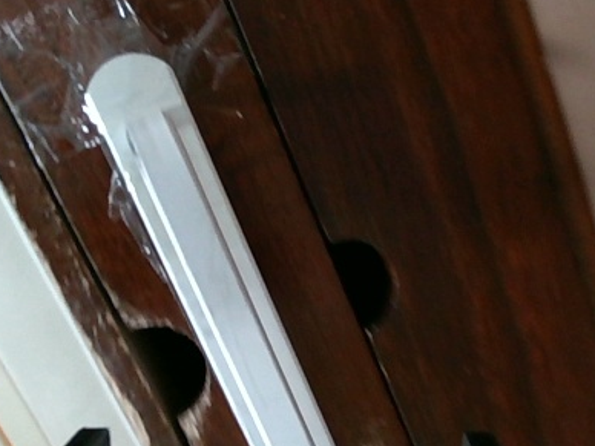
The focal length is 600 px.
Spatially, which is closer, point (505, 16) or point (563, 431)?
point (505, 16)

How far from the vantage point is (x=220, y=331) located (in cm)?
21.3

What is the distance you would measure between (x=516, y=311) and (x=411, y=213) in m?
0.072

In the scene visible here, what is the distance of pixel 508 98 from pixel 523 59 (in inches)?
0.68

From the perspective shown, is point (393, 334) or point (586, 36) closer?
point (586, 36)

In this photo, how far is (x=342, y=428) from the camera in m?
0.249

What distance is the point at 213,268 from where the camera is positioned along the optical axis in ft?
0.683

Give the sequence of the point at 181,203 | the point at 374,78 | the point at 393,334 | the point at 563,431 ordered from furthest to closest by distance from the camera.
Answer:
the point at 563,431 > the point at 393,334 > the point at 374,78 > the point at 181,203

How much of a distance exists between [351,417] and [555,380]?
4.10 inches

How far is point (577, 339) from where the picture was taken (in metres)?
0.276

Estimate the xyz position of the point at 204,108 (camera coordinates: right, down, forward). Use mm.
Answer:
(-33, -41, 212)

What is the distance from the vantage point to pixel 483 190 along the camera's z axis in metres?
0.249

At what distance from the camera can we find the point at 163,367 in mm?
228

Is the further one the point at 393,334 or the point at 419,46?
the point at 393,334

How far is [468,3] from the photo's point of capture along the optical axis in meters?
0.230

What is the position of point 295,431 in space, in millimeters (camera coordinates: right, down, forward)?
(-1, 81, 231)

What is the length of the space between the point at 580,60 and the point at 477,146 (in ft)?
0.168

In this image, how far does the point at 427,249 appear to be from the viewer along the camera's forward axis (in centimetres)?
24.7

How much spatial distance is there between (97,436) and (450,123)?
0.172 meters

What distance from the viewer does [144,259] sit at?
0.706ft

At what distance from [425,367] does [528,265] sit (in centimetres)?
6.5

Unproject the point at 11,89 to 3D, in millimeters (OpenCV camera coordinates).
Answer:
(-93, -43, 196)

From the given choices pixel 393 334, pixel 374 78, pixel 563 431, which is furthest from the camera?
pixel 563 431
